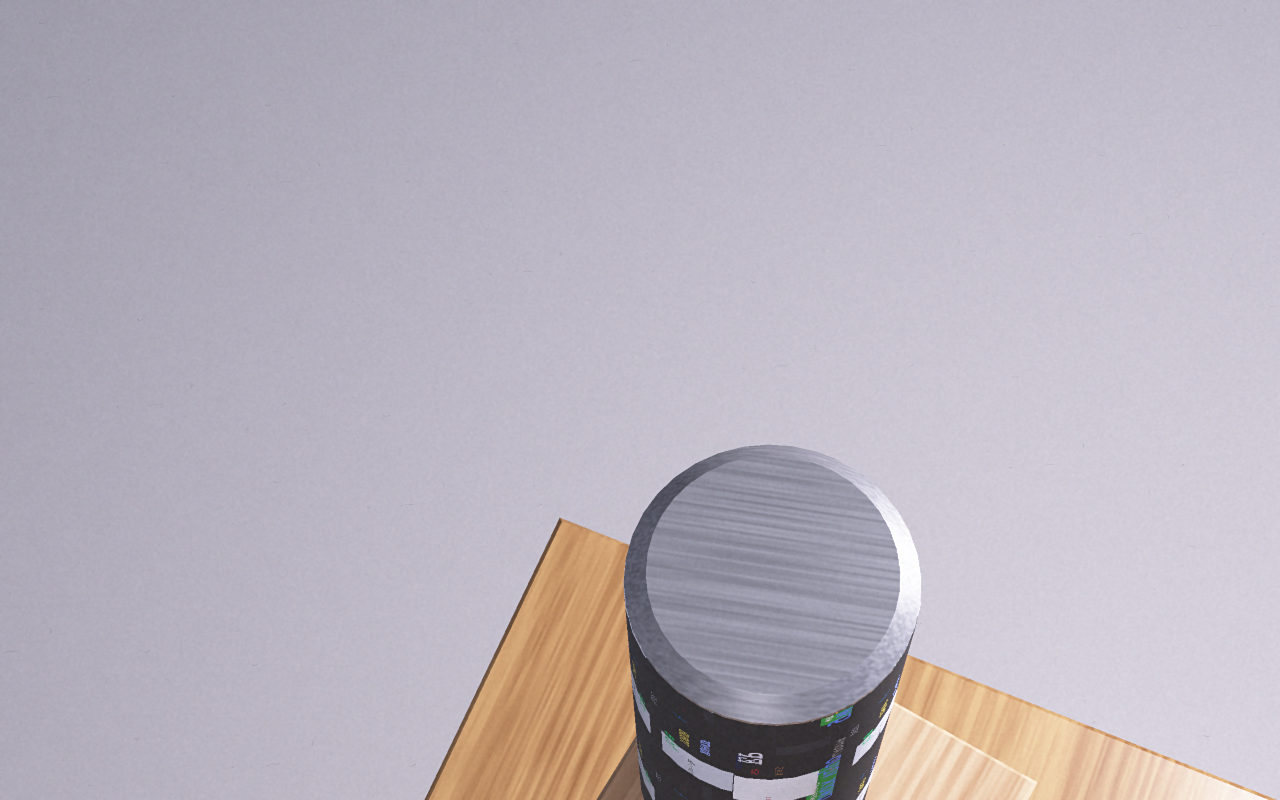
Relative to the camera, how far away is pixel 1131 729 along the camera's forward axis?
1.394 m

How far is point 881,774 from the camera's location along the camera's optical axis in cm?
48.6

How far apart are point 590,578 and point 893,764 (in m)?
0.321

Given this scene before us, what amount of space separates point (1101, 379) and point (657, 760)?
44.89 inches

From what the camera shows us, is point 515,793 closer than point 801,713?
No

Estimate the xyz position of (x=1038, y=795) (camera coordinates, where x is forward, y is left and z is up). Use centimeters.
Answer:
(75.8, -14.6, -14.5)

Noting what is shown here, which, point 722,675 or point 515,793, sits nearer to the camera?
point 722,675

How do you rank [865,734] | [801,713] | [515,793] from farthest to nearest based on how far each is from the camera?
1. [515,793]
2. [865,734]
3. [801,713]

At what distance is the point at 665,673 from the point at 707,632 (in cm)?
1.0

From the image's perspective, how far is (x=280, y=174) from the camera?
5.241ft

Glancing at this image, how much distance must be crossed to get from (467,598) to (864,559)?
1.096 meters

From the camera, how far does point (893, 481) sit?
1.476 metres

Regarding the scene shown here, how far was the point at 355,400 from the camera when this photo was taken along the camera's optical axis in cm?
151.3

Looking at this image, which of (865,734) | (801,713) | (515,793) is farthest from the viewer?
(515,793)

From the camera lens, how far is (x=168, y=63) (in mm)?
1644

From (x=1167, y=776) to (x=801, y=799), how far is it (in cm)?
39.2

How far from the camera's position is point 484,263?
1560mm

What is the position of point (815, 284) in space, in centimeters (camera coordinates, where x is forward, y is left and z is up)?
(154.6, -13.1, 8.6)

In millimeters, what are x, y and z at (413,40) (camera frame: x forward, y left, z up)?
(1648, 180, 286)

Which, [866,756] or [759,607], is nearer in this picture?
[759,607]

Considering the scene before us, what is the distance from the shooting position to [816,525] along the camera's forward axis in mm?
370

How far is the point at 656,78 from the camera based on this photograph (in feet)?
5.340

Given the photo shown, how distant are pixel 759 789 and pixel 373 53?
4.315 ft
